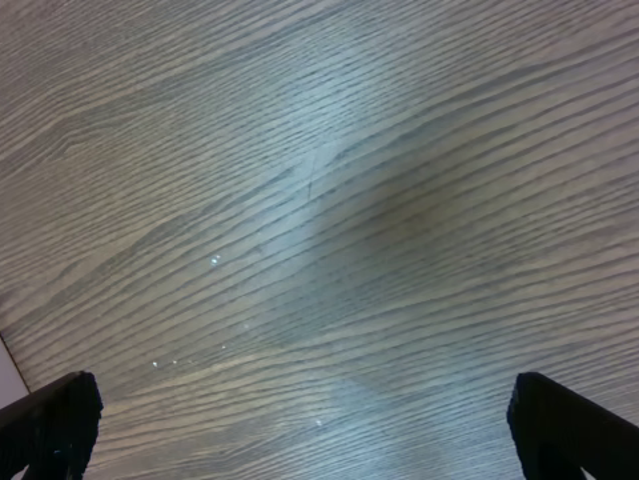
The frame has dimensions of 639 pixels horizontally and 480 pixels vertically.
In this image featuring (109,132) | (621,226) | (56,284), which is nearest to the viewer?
(621,226)

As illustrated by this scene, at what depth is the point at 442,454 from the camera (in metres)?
0.340

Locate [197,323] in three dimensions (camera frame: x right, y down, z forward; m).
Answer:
(-0.097, 0.066, 0.340)

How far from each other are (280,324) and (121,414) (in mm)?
167

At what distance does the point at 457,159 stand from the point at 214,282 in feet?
0.648

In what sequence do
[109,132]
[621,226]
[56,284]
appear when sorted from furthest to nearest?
[56,284] > [109,132] > [621,226]

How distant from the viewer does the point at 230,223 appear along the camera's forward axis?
0.321 meters

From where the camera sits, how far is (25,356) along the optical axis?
1.192 feet

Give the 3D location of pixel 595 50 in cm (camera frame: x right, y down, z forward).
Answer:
(17.2, -11.9, 27.6)

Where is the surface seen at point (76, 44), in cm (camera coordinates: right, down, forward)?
(-17.9, -14.4, 30.6)

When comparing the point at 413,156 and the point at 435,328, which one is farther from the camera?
the point at 435,328

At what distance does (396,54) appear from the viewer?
11.30 inches

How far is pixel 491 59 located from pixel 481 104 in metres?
0.029

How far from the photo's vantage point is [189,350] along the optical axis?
0.345 metres

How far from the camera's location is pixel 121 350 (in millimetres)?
352

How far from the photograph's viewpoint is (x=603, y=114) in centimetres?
28.2

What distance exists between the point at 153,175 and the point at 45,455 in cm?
26.9

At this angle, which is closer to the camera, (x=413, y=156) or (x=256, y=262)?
(x=413, y=156)

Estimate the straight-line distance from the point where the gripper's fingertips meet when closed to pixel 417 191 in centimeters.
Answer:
23.1

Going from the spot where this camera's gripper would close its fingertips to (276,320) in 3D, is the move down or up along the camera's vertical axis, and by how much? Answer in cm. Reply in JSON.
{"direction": "down", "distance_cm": 2.8}

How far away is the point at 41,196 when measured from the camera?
0.333 m

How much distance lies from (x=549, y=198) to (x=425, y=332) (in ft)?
0.412

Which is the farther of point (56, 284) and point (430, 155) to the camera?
point (56, 284)

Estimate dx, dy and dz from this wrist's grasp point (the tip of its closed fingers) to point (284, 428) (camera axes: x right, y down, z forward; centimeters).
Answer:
(-2.4, 11.9, 25.5)

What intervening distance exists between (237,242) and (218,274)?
3.0cm

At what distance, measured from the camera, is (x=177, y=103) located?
0.308 m

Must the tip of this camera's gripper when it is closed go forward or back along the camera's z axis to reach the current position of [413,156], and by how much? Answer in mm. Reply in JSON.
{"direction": "forward", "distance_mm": 204}
